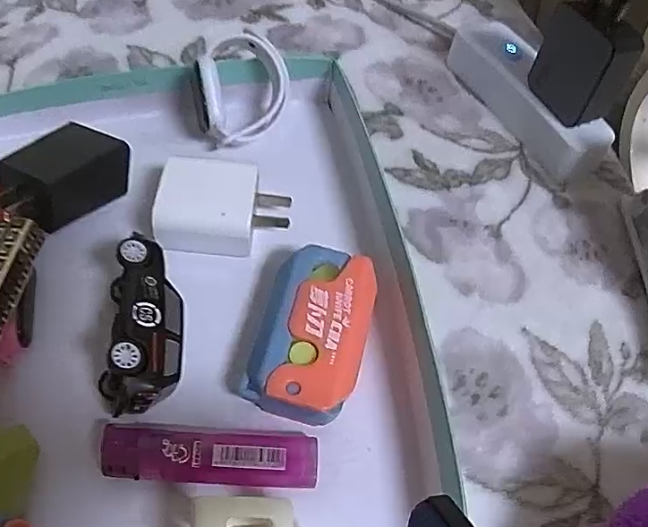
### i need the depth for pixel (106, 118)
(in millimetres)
282mm

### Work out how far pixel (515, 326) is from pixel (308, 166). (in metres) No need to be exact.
0.13m

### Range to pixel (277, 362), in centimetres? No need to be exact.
20cm

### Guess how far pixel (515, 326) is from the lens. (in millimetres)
246mm

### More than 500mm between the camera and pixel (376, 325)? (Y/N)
N

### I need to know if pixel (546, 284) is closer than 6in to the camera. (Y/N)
N

